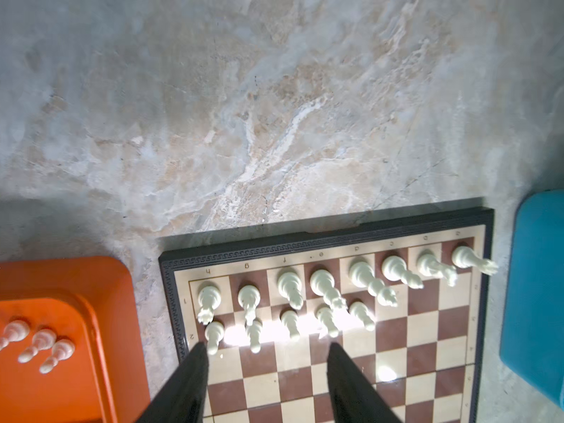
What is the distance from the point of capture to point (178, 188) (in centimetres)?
18.6

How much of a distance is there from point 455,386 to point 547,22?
1.030ft

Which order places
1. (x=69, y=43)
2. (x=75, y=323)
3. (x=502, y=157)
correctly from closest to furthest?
(x=69, y=43) < (x=75, y=323) < (x=502, y=157)

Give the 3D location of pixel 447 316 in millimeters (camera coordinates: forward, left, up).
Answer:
(232, -155, -93)

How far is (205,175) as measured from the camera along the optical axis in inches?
7.40

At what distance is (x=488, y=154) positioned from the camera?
8.88 inches

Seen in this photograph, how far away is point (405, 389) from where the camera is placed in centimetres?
23.9

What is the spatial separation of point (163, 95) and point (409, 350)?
0.298m

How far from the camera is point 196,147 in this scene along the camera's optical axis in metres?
0.183

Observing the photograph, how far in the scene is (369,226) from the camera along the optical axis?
208 mm

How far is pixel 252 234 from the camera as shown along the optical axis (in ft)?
0.665

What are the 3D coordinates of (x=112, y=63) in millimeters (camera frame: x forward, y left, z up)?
(164, 121, 98)

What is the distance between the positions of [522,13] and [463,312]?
24.0cm

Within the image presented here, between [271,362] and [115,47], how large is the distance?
0.857 ft

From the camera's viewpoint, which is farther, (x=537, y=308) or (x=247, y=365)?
(x=537, y=308)

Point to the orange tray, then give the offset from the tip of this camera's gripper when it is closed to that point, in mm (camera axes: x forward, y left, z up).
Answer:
(109,293), offset (67, 116, -1)

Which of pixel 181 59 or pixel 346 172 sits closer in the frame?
pixel 181 59

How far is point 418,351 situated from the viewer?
0.765 feet
